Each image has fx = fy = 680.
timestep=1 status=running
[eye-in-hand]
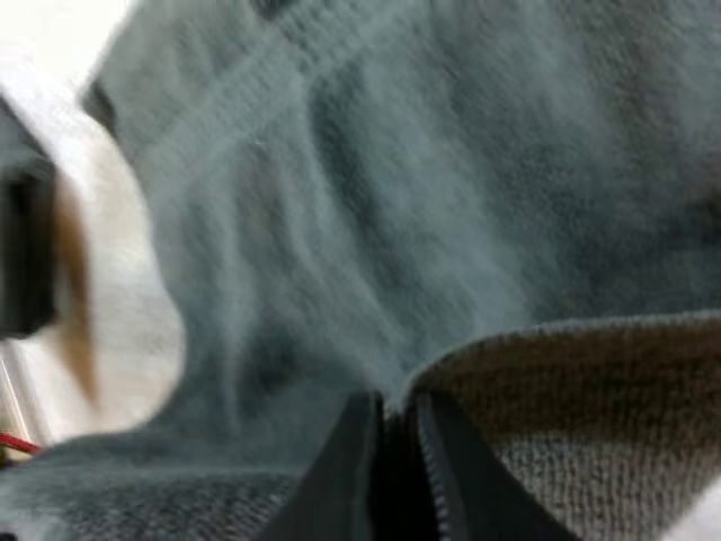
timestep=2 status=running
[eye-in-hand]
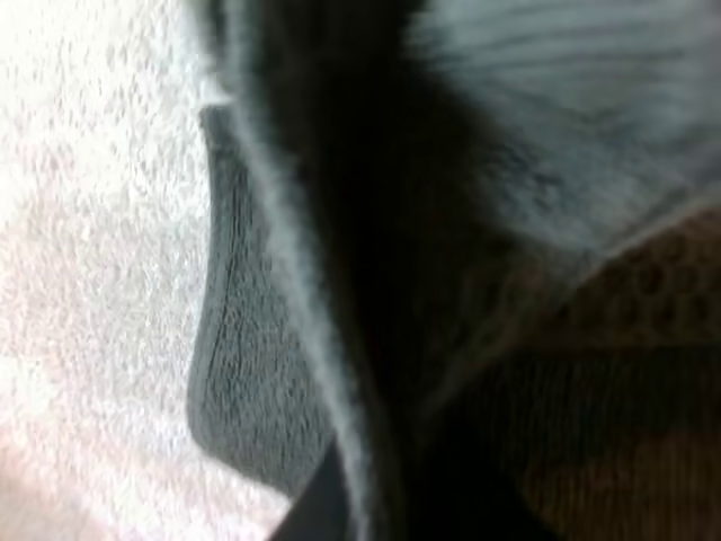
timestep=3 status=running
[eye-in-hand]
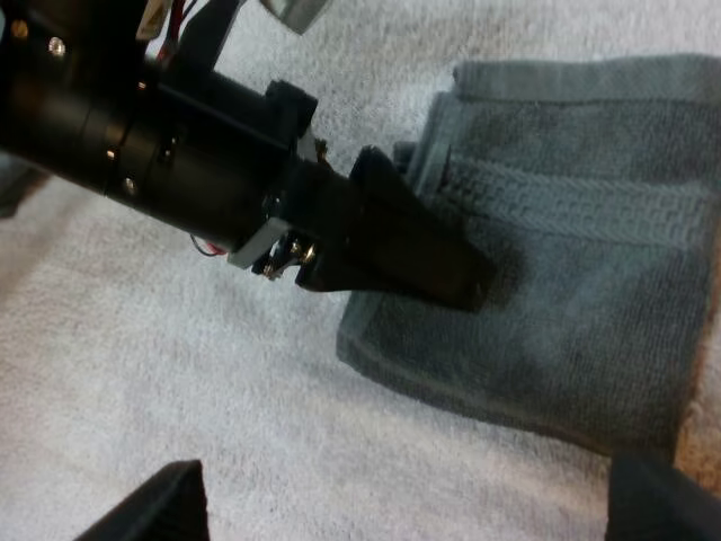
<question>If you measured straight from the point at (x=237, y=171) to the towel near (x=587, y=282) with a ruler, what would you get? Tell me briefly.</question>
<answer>15.8 cm or so.</answer>
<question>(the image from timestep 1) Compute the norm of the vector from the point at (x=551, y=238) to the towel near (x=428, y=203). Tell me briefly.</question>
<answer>Close to 4.3 cm.</answer>
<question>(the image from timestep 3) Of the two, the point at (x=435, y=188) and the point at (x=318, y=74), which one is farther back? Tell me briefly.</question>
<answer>I'd go with the point at (x=318, y=74).</answer>
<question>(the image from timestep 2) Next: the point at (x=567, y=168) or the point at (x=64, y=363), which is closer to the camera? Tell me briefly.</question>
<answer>That's the point at (x=567, y=168).</answer>
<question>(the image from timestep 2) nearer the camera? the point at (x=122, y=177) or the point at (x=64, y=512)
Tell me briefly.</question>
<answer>Going with the point at (x=122, y=177).</answer>
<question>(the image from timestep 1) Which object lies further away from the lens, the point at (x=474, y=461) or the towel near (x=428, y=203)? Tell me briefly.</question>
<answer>The towel near (x=428, y=203) is more distant.</answer>
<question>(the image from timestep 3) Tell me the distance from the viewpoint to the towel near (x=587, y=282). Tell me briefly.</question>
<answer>Around 29.8 cm.</answer>
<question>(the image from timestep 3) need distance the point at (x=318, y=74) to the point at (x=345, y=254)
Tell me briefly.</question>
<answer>Straight line: 17.6 cm.</answer>
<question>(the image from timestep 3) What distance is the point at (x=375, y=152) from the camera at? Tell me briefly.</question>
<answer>Around 26.1 cm.</answer>
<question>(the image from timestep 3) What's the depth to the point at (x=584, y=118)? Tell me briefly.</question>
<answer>Estimated at 31.6 cm.</answer>
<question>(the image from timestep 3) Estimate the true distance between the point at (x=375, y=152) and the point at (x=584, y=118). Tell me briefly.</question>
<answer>Roughly 11.3 cm.</answer>
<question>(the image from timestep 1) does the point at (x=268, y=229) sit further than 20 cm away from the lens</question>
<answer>yes</answer>
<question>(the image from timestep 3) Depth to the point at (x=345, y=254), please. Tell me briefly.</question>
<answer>Approximately 25.5 cm.</answer>
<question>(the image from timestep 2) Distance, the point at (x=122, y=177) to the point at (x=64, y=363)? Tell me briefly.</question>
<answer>Looks like 10.0 cm.</answer>
